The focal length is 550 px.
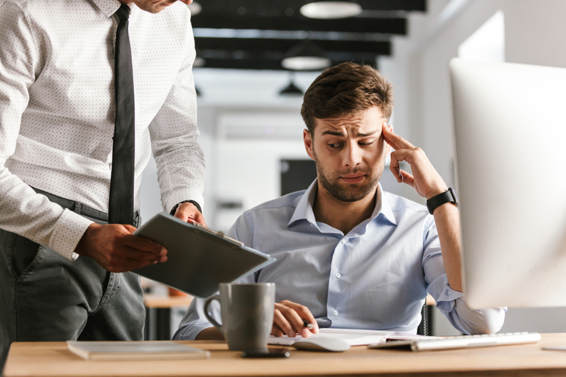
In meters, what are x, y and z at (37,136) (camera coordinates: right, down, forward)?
(-0.58, -0.12, 1.30)

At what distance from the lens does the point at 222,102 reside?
8.55m

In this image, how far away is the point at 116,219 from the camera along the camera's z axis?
1.33 metres

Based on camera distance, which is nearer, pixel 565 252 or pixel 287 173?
pixel 565 252

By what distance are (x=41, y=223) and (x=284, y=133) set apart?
763 cm

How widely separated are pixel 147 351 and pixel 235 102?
7.96m

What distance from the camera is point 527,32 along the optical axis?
3.64m

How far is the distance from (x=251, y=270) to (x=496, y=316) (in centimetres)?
63

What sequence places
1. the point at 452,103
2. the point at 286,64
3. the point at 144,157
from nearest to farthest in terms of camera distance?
1. the point at 452,103
2. the point at 144,157
3. the point at 286,64

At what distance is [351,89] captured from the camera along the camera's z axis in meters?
1.64

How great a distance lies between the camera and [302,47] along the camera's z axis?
548 cm

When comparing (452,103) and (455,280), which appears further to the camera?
(455,280)

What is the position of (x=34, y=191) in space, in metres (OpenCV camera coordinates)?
(-0.54, 0.01, 1.19)

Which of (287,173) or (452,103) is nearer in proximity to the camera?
(452,103)

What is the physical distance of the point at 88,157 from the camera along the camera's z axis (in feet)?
4.40

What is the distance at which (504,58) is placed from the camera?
4.04 meters

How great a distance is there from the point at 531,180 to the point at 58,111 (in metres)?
1.03

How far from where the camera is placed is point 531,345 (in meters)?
1.00

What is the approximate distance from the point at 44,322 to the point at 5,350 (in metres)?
0.16

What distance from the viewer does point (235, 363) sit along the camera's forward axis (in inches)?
29.5

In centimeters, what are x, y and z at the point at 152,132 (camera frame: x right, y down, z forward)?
(-39, -17, 166)

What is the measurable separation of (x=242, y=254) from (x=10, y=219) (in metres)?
0.54

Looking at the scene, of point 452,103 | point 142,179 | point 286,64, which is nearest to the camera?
point 452,103
